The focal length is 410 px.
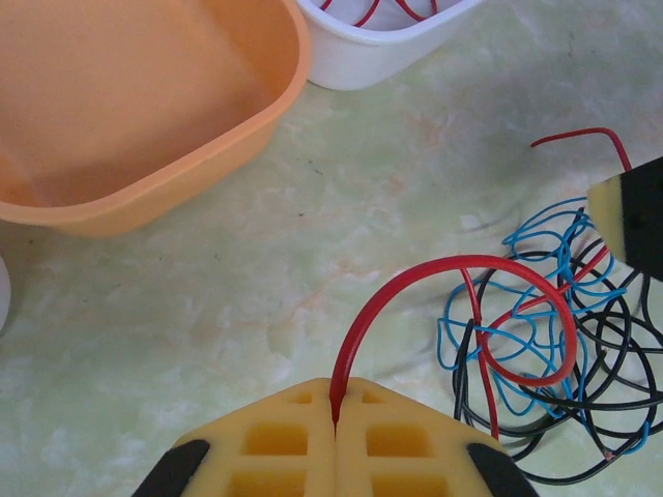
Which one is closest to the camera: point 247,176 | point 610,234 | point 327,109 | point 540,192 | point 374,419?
point 374,419

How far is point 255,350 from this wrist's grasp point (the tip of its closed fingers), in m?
0.127

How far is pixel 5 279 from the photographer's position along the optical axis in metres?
0.180

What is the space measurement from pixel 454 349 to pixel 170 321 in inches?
6.27

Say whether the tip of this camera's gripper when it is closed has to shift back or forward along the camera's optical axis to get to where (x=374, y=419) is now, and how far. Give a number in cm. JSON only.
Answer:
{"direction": "back", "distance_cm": 2.4}

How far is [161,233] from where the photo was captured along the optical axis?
0.216 m

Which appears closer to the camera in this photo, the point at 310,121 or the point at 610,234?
the point at 610,234

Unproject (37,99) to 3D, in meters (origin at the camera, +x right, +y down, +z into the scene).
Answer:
(-0.156, -0.079, 0.214)

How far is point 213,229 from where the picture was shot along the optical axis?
0.224 meters

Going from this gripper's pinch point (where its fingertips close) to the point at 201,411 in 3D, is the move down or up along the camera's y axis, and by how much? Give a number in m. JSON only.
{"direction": "down", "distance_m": 0.051}

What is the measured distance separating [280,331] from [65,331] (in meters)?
0.103

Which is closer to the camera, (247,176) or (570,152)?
(247,176)

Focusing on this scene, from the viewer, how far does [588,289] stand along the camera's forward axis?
10.59 inches

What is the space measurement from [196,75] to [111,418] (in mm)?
190

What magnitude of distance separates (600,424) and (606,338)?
5.5 cm

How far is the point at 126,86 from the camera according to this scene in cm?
22.8

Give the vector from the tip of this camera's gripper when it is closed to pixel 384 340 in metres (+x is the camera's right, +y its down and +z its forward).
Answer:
(0.029, 0.022, 0.136)

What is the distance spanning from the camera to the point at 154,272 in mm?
211

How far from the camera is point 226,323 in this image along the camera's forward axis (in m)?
0.213

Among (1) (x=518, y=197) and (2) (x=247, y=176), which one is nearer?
(2) (x=247, y=176)

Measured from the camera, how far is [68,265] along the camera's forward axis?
202 millimetres

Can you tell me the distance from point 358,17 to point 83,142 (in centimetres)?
19.3

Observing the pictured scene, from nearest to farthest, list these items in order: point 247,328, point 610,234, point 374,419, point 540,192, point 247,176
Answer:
point 374,419
point 610,234
point 247,328
point 247,176
point 540,192

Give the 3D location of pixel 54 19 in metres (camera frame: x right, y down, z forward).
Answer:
(-0.156, -0.129, 0.227)

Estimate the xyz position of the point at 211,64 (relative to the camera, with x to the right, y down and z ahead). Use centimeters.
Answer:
(-7.2, -11.0, 24.2)

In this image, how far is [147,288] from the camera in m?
0.208

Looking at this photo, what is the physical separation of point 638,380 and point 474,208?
0.511 ft
